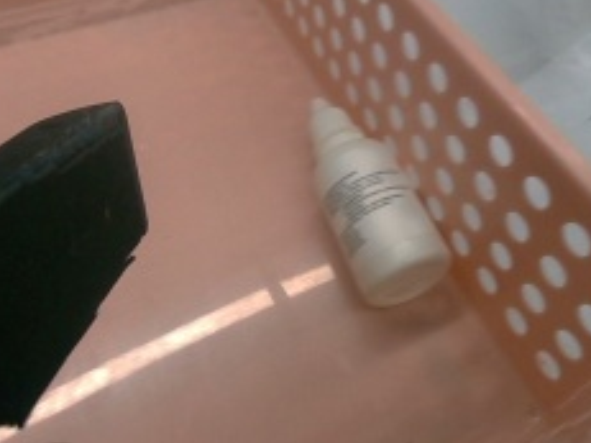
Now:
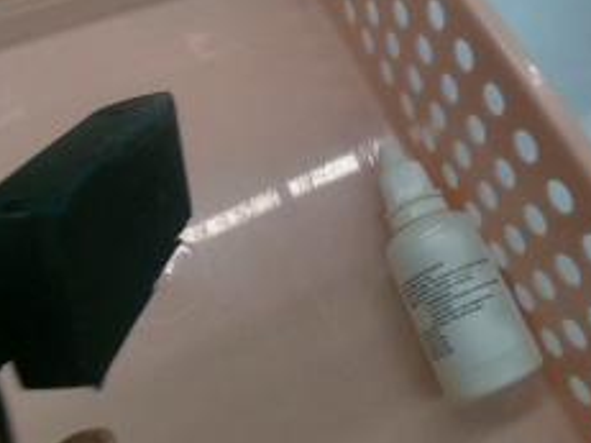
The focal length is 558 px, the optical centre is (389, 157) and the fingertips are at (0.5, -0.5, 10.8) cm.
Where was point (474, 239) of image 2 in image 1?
[388, 159]
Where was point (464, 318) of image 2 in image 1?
[374, 213]
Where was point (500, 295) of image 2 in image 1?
[408, 197]
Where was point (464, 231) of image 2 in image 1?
[378, 152]
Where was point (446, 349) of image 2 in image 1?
[359, 242]
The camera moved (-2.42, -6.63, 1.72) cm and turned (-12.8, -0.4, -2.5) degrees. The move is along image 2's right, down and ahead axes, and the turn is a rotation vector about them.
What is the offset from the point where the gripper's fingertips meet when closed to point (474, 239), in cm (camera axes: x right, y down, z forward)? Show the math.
In image 1: (388, 159)
Lens distortion: small
With the camera's turn undone = (388, 159) rotated by (12.8, 0.4, 2.5) degrees = (395, 32)
Disparity in y = 32 - 239 = -207 px
Pixels from centre = 32 - 157 = -125 px
Depth = (focal length * move down - pixels from centre * move ahead) / disparity = (558 * (-6.63) - (-125) * 1.72) / (-207) = (-3699.54 - (-215)) / (-207) = -3484.54 / (-207) = 16.8 cm
Right of the camera = (x - centre x) * depth / focal length = (474 - 389) * 16.8 / 558 = 2.6 cm
Down from the camera = (y - centre y) * depth / focal length = (239 - 157) * 16.8 / 558 = 2.5 cm
Offset = (right, down, depth) - fingertips = (2.6, 2.5, 16.8) - (0.5, -0.5, 10.8) = (2.1, 3.0, 6.0) cm
Would closing now pinch that exact spot? no
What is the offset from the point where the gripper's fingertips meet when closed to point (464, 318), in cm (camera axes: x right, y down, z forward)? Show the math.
In image 1: (374, 213)
Lens distortion: small
With the camera's turn undone = (374, 213) rotated by (12.8, 0.4, 2.5) degrees = (378, 87)
Disparity in y = 87 - 318 = -231 px
Pixels from centre = 87 - 157 = -70 px
Depth = (focal length * move down - pixels from centre * move ahead) / disparity = (558 * (-6.63) - (-70) * 1.72) / (-231) = (-3699.54 - (-120.4)) / (-231) = -3579.14 / (-231) = 15.5 cm
Right of the camera = (x - centre x) * depth / focal length = (464 - 389) * 15.5 / 558 = 2.1 cm
Down from the camera = (y - centre y) * depth / focal length = (318 - 157) * 15.5 / 558 = 4.5 cm
Offset = (right, down, depth) - fingertips = (2.1, 4.5, 15.5) - (0.5, -0.5, 10.8) = (1.6, 5.0, 4.7) cm
Would closing now pinch that exact spot? no
